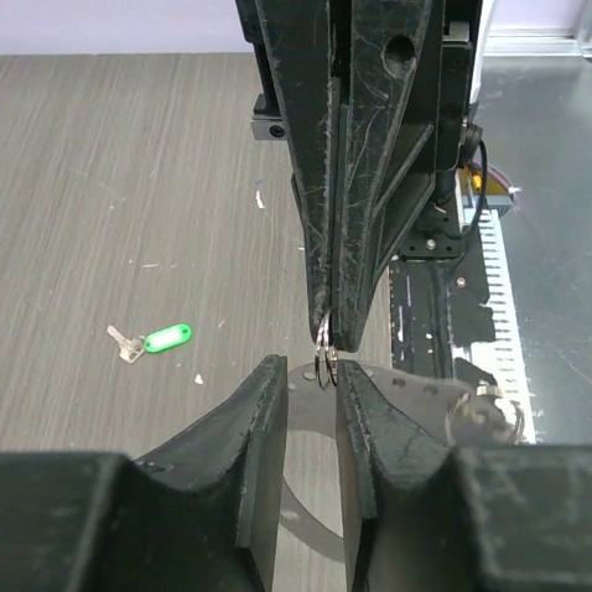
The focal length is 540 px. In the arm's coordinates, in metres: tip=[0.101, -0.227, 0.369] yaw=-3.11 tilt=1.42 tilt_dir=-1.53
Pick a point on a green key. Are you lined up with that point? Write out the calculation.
Green key: pixel (176, 335)
Where the gripper would land if lowered straight down: (336, 539)
Error right in the image: about -0.161 m
Error up in the image: about 0.195 m
Image right, in the arm's axes = (cos(yaw), sin(yaw)) = (cos(-3.11), sin(-3.11)) = (-1.000, -0.032)
Image up, in the arm's axes = (-sin(yaw), cos(yaw)) = (0.032, -1.000)
Move = error right * image right + error up * image up = -0.161 * (-1.000, -0.032) + 0.195 * (0.032, -1.000) = (0.167, -0.190) m
New position = tip + move = (0.101, -0.227) + (0.167, -0.190) = (0.268, -0.417) m
Distance to move = sqrt(0.167^2 + (-0.190)^2) = 0.253 m
Lined up (within 0.02 m)? 0.253 >= 0.02, so no
